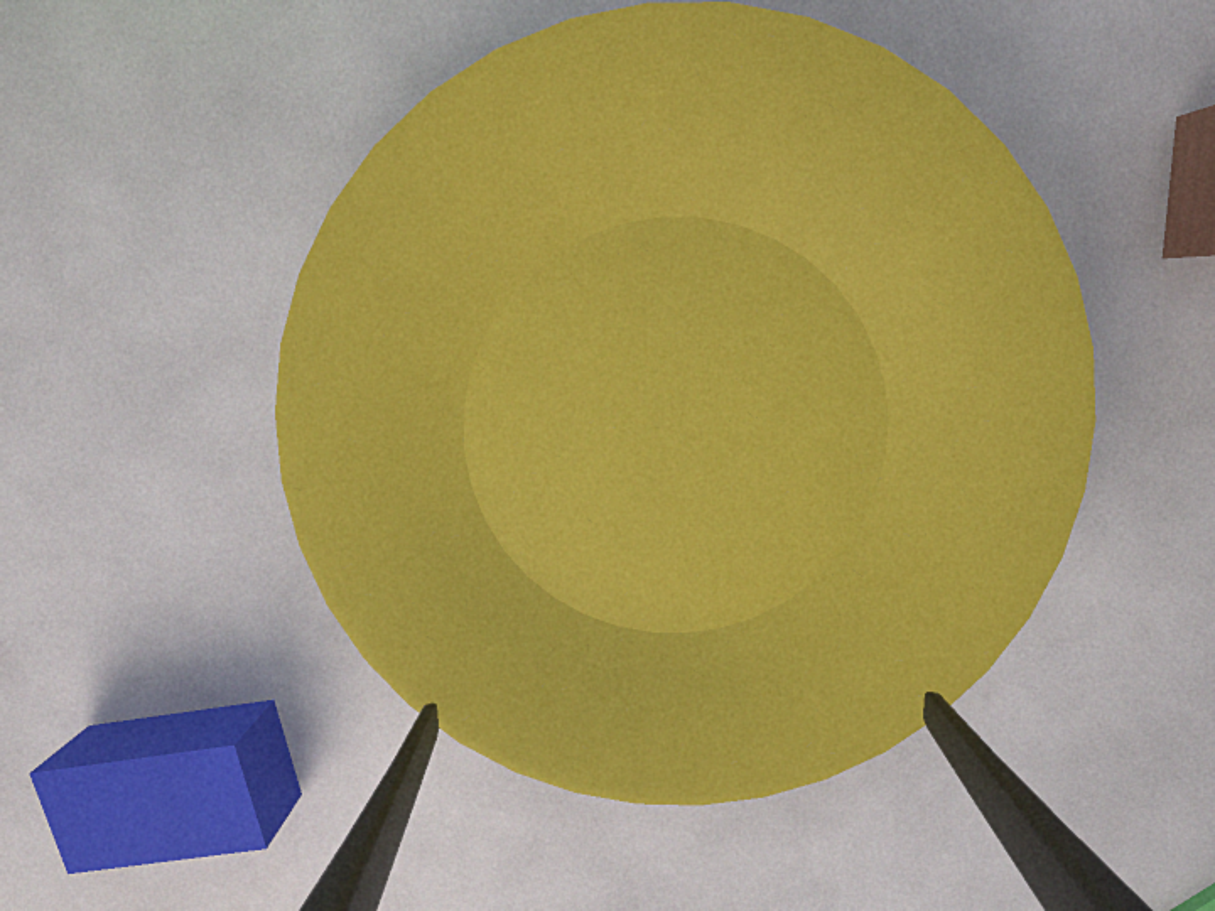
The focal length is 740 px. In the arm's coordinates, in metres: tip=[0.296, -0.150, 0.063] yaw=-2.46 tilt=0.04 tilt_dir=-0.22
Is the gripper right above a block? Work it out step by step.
Block: at (169, 788)
Spot straight below the gripper: (662, 556)
Offset right in the image ≈ -0.140 m
Offset up in the image ≈ -0.060 m
Image right, in the arm's axes = (cos(yaw), sin(yaw)) = (cos(-2.46), sin(-2.46)) = (-0.777, -0.630)
Image up, in the arm's axes = (-sin(yaw), cos(yaw)) = (0.630, -0.777)
Move = offset right × image right + offset up × image up = -0.140 × (-0.777, -0.630) + (-0.060) × (0.630, -0.777) = (0.071, 0.135) m
New position = tip + move = (0.296, -0.150) + (0.071, 0.135) = (0.367, -0.015) m
Distance to move = √(0.071² + 0.135²) = 0.153 m
Lined up (within 0.02 m)? 0.153 ≥ 0.02, so no
